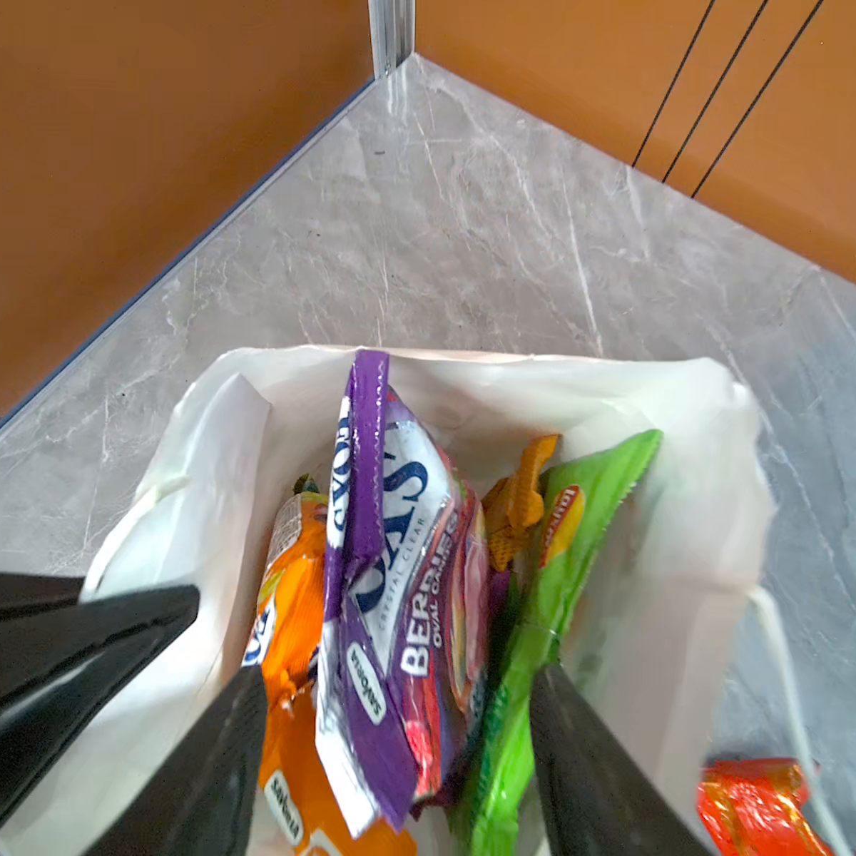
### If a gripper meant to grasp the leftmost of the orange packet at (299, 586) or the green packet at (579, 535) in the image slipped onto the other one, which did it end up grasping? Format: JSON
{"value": "the green packet"}

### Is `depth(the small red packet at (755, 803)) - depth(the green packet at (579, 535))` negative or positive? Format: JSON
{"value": "positive"}

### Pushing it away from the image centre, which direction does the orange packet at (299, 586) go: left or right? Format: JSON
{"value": "left"}

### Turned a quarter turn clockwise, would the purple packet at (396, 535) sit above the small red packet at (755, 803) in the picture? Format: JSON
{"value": "yes"}

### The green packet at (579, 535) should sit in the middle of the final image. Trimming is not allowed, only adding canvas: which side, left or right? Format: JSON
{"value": "right"}

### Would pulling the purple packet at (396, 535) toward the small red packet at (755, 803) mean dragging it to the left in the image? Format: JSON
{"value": "no"}

